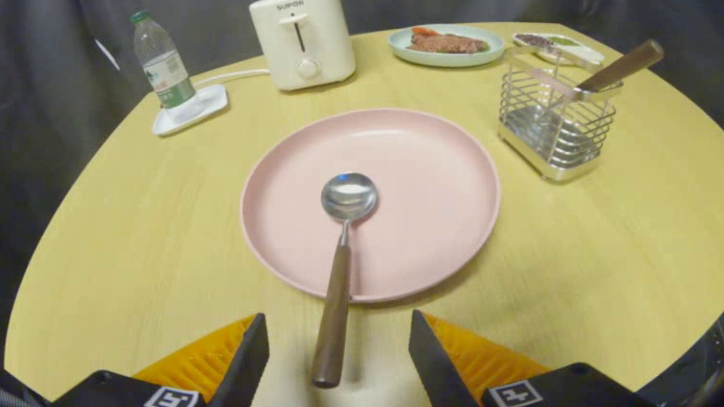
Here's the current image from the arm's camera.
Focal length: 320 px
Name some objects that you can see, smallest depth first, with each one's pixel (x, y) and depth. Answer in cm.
- utensil with wooden handle: [348, 198]; 25.4 cm
- pink plate: [438, 188]; 25.6 cm
- green plastic bottle: [157, 53]; 37.6 cm
- small white dish: [567, 48]; 40.4 cm
- meat: [424, 39]; 46.2 cm
- small white dish: [400, 41]; 49.9 cm
- small white dish: [207, 101]; 50.6 cm

